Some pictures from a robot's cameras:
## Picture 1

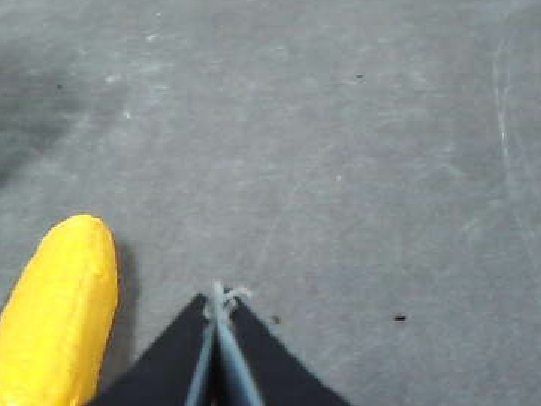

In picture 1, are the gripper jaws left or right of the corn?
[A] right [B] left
A
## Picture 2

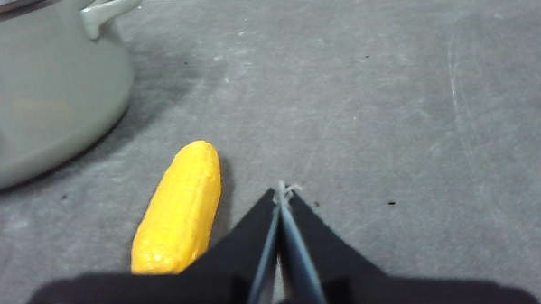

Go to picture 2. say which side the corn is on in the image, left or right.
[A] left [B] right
A
